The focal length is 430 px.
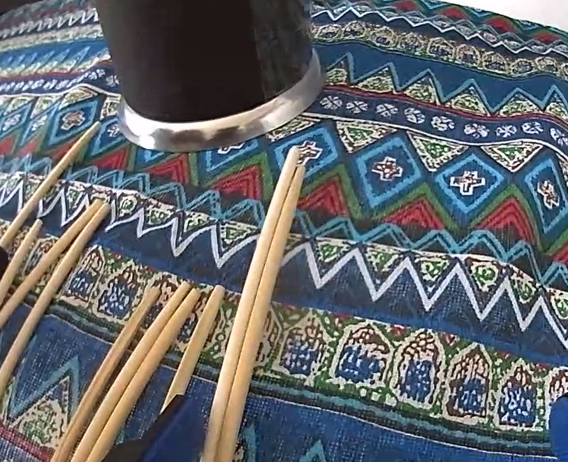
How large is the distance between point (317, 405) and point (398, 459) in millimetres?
29

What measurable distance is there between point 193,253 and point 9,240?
4.11 inches

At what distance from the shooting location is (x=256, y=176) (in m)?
0.18

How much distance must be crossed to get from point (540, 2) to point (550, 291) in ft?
1.14

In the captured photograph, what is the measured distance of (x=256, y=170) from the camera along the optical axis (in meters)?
0.18

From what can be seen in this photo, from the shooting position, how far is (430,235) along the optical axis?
15.2 cm

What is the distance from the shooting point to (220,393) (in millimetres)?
123

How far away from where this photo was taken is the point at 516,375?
116 mm

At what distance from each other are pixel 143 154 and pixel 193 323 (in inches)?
3.92

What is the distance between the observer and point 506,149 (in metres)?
0.17

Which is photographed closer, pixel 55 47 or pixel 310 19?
pixel 310 19

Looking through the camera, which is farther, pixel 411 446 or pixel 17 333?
pixel 17 333

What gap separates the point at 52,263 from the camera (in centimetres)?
16.8

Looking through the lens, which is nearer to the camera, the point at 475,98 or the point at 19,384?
the point at 19,384

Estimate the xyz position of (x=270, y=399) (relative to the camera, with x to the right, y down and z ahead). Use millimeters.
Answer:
(-5, 51, 124)

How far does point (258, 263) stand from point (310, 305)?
24 mm

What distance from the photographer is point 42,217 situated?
18.7 cm

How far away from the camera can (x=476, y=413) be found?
11.1cm

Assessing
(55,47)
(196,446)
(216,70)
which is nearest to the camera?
(196,446)

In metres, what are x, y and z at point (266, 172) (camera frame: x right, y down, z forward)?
(-0.008, -0.025, 0.184)

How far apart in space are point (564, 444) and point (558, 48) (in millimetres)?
270

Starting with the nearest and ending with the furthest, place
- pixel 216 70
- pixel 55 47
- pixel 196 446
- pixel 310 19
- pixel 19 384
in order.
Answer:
1. pixel 196 446
2. pixel 19 384
3. pixel 216 70
4. pixel 310 19
5. pixel 55 47

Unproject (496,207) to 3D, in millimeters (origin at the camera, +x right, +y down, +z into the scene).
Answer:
(82, -10, 153)
